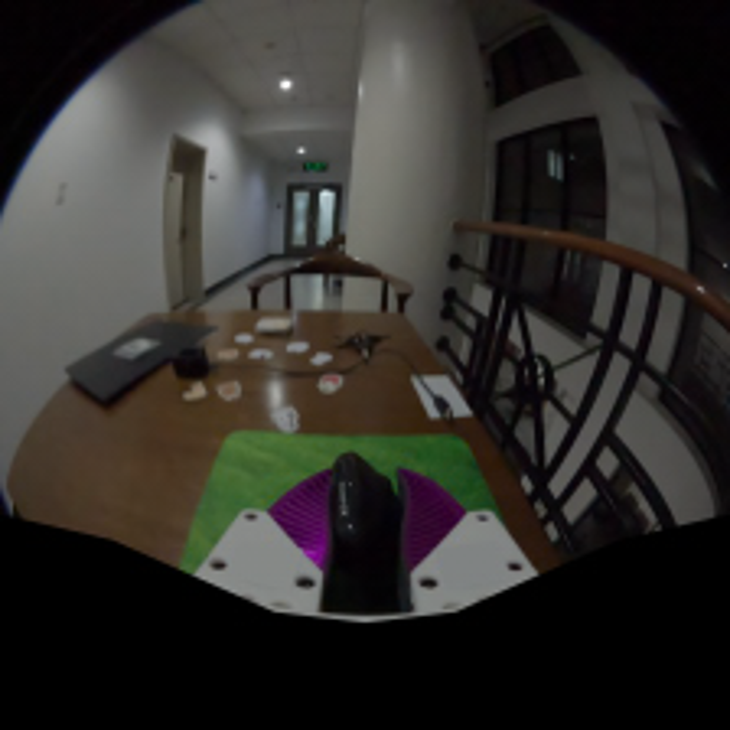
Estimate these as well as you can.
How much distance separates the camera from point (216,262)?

around 11.8 feet

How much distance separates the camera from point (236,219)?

around 13.0 feet

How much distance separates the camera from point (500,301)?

around 3.3 feet

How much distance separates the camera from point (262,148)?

around 13.1 feet

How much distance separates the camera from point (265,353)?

around 1.5 feet

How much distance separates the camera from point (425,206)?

around 4.2 feet

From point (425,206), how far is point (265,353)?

around 4.0 feet

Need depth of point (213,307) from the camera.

around 9.9 feet

